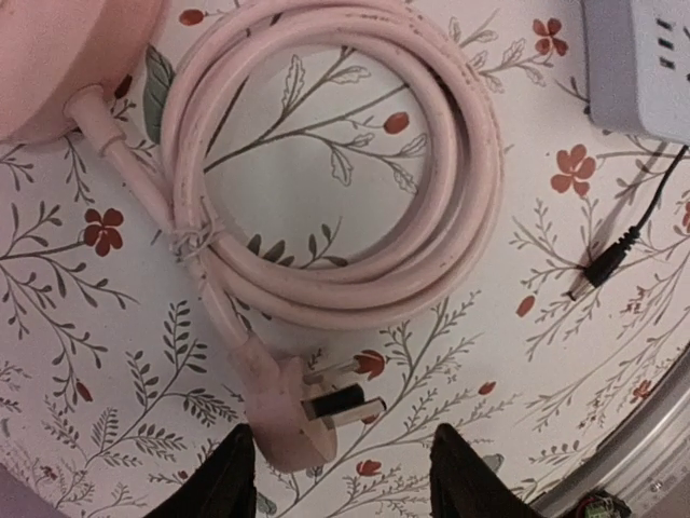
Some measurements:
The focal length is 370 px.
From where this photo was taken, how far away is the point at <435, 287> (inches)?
Looks like 4.6 inches.
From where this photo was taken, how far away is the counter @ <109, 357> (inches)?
Looks like 4.9 inches.
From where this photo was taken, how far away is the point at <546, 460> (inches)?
Looks like 5.8 inches.
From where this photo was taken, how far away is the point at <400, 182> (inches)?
Looks like 4.2 inches.
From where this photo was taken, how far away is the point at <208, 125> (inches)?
Looks like 3.9 inches.
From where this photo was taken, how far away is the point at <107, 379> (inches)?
Looks like 5.0 inches.
